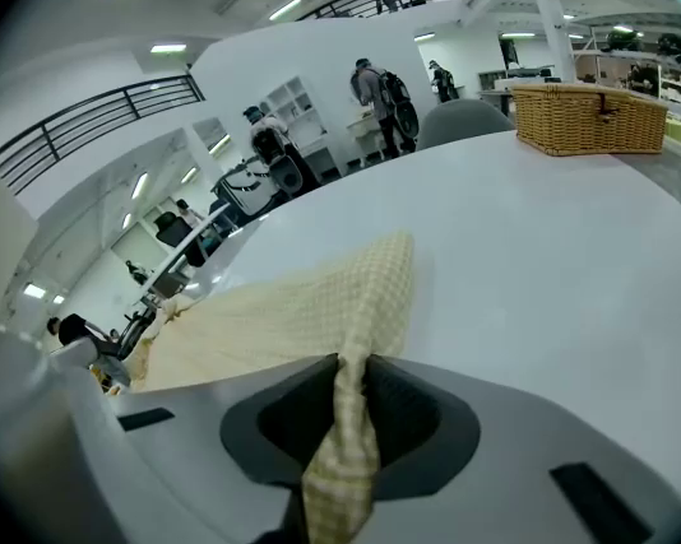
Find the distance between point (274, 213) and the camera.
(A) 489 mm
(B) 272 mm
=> A
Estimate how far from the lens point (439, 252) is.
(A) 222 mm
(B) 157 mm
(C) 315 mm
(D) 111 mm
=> B
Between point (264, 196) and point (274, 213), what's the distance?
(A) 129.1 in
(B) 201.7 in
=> A
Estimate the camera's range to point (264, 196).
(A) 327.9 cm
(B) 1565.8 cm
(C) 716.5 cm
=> A
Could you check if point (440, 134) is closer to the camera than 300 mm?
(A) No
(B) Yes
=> A
